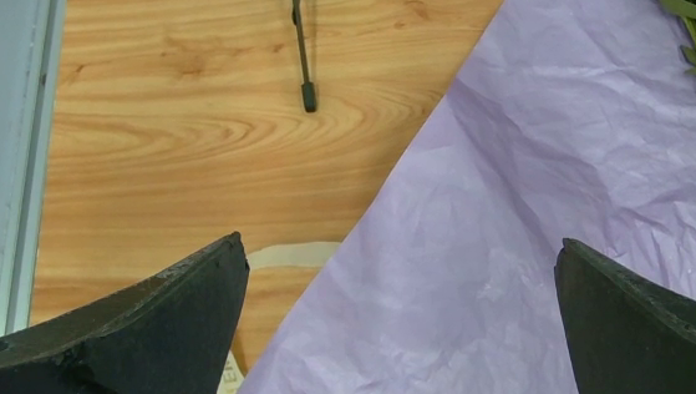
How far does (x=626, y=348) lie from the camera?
0.098 meters

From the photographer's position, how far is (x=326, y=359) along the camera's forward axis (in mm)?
300

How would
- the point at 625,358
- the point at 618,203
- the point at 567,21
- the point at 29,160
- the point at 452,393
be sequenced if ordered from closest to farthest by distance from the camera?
the point at 625,358, the point at 452,393, the point at 618,203, the point at 567,21, the point at 29,160

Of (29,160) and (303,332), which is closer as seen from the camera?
(303,332)

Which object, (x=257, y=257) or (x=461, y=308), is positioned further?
(x=257, y=257)

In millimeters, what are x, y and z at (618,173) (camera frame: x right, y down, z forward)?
(192, -16, 364)

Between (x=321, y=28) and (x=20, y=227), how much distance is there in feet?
0.955

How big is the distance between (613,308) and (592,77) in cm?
32.7

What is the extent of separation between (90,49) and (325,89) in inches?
7.65

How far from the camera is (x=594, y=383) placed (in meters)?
0.115

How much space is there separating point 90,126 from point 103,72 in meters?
0.045

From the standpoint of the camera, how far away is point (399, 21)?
0.416 meters

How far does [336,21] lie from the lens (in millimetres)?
423

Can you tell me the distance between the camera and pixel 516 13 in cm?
40.2

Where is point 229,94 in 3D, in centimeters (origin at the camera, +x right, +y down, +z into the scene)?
(-8.9, -7.9, 42.2)

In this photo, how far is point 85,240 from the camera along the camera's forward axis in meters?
0.413

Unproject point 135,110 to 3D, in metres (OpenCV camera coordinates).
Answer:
(-0.162, -0.067, 0.430)

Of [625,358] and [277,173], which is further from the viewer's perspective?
[277,173]

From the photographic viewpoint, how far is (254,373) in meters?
0.291

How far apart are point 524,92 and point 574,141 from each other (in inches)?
2.01

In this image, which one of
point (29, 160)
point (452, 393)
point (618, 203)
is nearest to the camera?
point (452, 393)

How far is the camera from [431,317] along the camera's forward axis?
31.2 cm

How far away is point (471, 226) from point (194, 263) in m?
0.229
